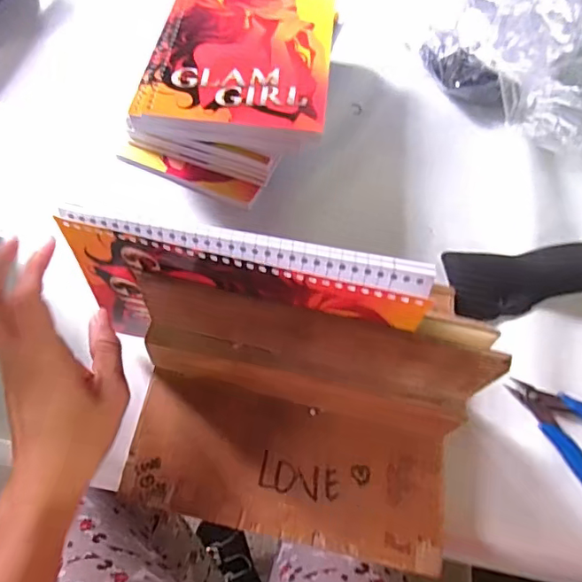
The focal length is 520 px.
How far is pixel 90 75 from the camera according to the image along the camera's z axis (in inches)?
21.10

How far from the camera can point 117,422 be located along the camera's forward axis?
1.006 ft

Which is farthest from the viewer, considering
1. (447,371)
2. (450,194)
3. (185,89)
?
(450,194)

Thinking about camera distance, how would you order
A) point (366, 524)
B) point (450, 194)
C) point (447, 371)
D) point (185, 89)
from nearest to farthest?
1. point (447, 371)
2. point (366, 524)
3. point (185, 89)
4. point (450, 194)

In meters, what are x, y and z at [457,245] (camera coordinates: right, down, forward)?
(0.144, -0.041, 0.466)

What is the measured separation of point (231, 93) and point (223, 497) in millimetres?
302

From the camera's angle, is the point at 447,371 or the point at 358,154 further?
the point at 358,154

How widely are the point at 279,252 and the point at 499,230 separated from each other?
0.28 metres

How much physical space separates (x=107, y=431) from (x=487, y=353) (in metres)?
0.22

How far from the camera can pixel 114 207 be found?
440 millimetres

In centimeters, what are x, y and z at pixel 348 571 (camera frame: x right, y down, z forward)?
(5.2, 26.2, 52.0)

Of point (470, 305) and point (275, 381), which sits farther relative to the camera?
point (470, 305)

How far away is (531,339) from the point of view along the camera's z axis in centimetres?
42.6

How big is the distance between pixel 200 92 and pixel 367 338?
0.24 metres

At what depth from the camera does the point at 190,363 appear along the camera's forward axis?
354 mm

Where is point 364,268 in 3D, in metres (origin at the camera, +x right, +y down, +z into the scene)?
(0.036, -0.012, 0.264)

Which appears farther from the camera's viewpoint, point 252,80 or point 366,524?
point 252,80

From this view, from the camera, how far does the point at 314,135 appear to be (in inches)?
15.67

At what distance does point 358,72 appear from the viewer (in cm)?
55.7

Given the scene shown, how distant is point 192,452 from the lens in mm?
354

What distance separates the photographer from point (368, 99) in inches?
21.03

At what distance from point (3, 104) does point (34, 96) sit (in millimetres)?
32

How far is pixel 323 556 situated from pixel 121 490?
10.77 inches
